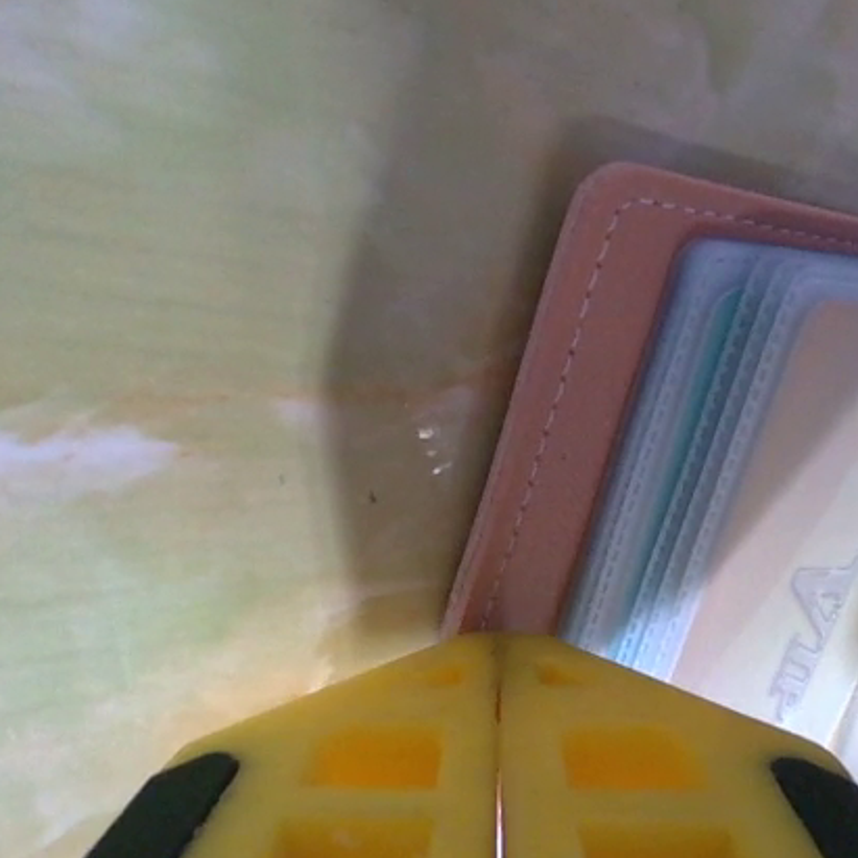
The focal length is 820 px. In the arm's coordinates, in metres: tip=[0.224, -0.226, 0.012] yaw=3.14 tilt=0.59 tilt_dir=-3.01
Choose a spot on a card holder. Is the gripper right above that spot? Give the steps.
Card holder: pixel (543, 433)
Going straight down, the gripper lands at: (500, 623)
Error right in the picture ≈ 0.003 m
Error up in the picture ≈ 0.026 m
Picture right, in the arm's axes = (cos(yaw), sin(yaw)) = (cos(3.14), sin(3.14)) = (-1.000, 0.002)
Picture up, in the arm's axes = (-sin(yaw), cos(yaw)) = (-0.002, -1.000)
Move = error right · picture right + error up · picture up = 0.003 · (-1.000, 0.002) + 0.026 · (-0.002, -1.000) = (-0.003, -0.026) m
New position = tip + move = (0.224, -0.226) + (-0.003, -0.026) = (0.221, -0.252) m
Distance to move = √((-0.003)² + (-0.026)²) = 0.026 m
Lined up (within 0.02 m)? 0.026 ≥ 0.02, so no
